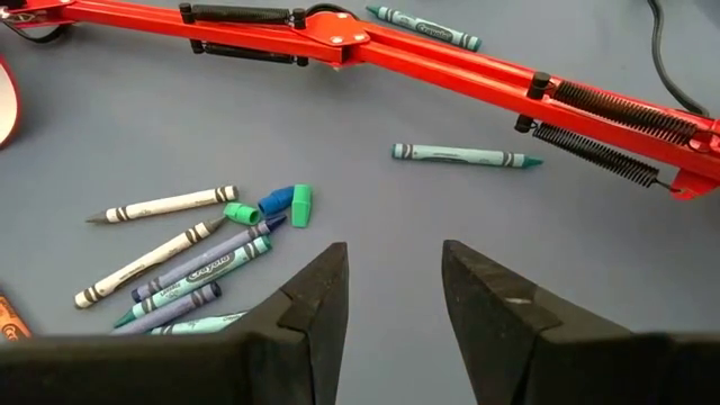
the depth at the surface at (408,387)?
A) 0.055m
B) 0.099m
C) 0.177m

C

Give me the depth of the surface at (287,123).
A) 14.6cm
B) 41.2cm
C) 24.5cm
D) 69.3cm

C

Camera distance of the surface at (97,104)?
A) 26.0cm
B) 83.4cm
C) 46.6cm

A

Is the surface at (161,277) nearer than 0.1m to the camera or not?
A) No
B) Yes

A

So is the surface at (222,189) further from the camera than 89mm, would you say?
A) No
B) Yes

B

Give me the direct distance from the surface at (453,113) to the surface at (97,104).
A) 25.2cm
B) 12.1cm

A

